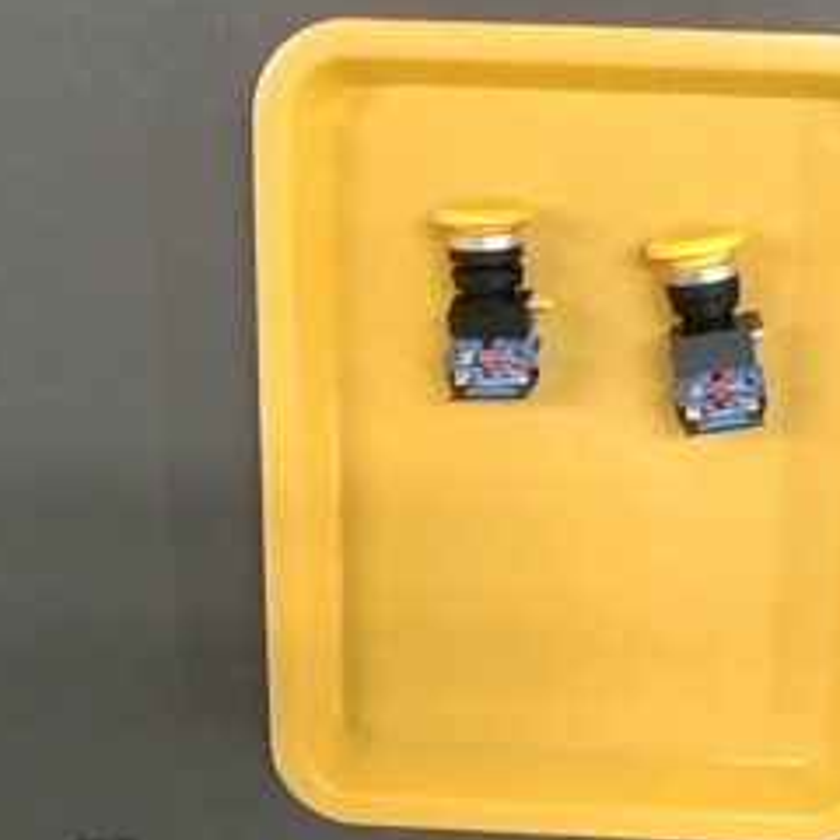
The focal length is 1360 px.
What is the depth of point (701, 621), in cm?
58.5
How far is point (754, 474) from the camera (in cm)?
57.0
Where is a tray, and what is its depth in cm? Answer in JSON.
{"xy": [561, 614], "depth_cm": 58.7}
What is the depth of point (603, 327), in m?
0.559
